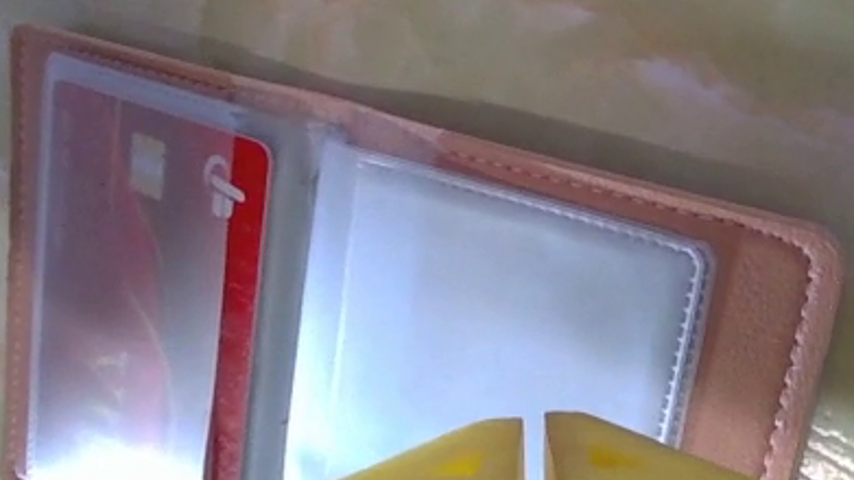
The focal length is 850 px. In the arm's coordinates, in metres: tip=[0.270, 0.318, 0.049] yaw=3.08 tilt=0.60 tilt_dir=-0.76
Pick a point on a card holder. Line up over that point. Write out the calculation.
Card holder: pixel (411, 282)
Spot straight below the gripper: (637, 362)
Error right in the image ~ -0.037 m
Error up in the image ~ 0.009 m
Image right, in the arm's axes = (cos(yaw), sin(yaw)) = (cos(3.08), sin(3.08)) = (-0.998, 0.062)
Image up, in the arm's axes = (-sin(yaw), cos(yaw)) = (-0.062, -0.998)
Move = error right * image right + error up * image up = -0.037 * (-0.998, 0.062) + 0.009 * (-0.062, -0.998) = (0.036, -0.011) m
Goal = tip + move = (0.270, 0.318) + (0.036, -0.011) = (0.306, 0.307) m
Length of the move = sqrt(0.036**2 + (-0.011)**2) = 0.038 m
Lined up to begin with (within 0.02 m)? 0.038 >= 0.02, so no
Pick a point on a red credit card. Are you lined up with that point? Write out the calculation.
Red credit card: pixel (153, 206)
Spot straight below the gripper: (637, 362)
Error right in the image ~ -0.087 m
Error up in the image ~ 0.020 m
Image right, in the arm's axes = (cos(yaw), sin(yaw)) = (cos(3.08), sin(3.08)) = (-0.998, 0.062)
Image up, in the arm's axes = (-sin(yaw), cos(yaw)) = (-0.062, -0.998)
Move = error right * image right + error up * image up = -0.087 * (-0.998, 0.062) + 0.020 * (-0.062, -0.998) = (0.086, -0.025) m
Goal = tip + move = (0.270, 0.318) + (0.086, -0.025) = (0.356, 0.293) m
Length of the move = sqrt(0.086**2 + (-0.025)**2) = 0.090 m
Lined up (within 0.02 m)? 0.090 >= 0.02, so no
